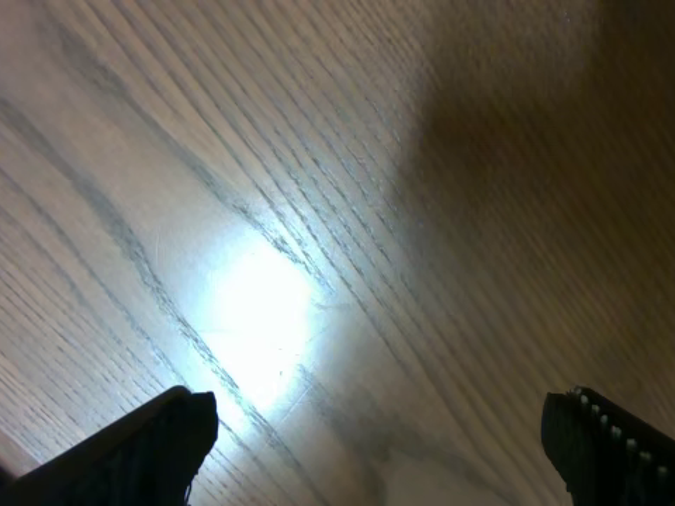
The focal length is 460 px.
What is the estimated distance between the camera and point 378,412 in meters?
0.209

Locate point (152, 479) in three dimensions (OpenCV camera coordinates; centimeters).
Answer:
(-3.3, 4.0, 8.4)

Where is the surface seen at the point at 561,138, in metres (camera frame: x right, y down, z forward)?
(0.085, -0.044, 0.166)

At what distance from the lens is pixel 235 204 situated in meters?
0.194

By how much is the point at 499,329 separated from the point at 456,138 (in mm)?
82

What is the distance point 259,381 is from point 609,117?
0.603 ft

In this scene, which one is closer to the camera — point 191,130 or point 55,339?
point 191,130

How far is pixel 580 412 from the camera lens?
8.5cm

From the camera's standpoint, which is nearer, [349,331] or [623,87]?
[623,87]

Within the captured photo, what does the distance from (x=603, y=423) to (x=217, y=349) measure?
0.562 feet

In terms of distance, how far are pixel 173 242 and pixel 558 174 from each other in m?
0.161

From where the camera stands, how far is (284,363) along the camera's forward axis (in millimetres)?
210

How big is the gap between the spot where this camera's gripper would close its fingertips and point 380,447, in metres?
0.133

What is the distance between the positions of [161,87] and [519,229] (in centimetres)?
15.3

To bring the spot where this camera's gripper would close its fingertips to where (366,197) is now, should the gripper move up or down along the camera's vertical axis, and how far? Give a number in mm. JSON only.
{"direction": "up", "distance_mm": 56}

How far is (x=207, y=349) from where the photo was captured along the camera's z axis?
0.703 feet

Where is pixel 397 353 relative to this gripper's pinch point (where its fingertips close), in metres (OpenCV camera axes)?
(0.018, 0.010, 0.105)

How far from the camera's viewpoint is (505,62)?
16.3cm

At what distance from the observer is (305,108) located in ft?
0.587

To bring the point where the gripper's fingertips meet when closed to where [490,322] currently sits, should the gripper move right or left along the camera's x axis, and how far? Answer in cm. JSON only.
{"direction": "right", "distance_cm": 5.6}

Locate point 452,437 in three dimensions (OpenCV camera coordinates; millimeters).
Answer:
(53, 86, 206)

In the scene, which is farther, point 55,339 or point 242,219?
point 55,339

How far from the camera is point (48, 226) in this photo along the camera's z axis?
211mm

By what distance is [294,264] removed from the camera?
0.645 ft

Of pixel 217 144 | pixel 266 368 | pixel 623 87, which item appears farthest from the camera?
pixel 266 368

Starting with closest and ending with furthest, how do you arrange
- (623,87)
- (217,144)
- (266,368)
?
(623,87) → (217,144) → (266,368)

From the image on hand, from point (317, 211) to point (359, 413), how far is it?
96mm
